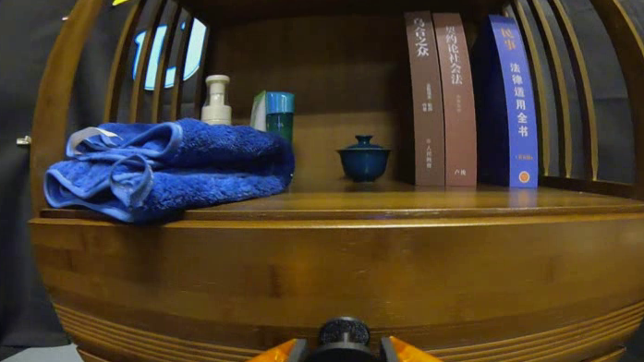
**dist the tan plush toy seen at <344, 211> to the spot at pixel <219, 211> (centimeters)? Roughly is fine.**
I can't find the tan plush toy in this picture.

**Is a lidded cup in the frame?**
Yep.

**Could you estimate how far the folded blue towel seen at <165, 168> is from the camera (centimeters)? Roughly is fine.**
The camera is 17 centimetres from the folded blue towel seen at <165, 168>.

